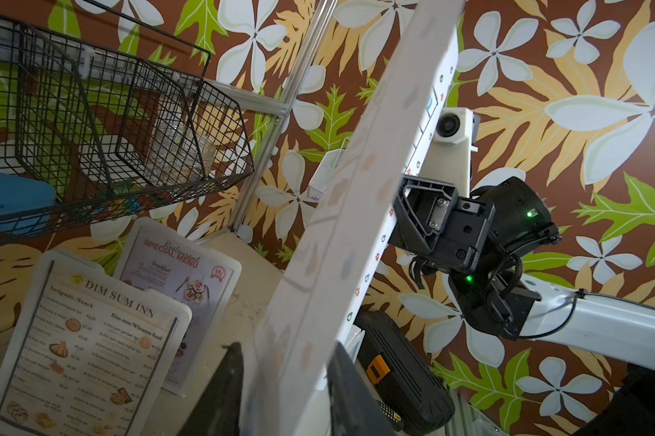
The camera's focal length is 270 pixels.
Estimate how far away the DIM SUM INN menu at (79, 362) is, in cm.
28.9
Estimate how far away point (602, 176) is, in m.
0.53
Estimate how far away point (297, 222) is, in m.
0.84
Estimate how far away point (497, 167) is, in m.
0.59
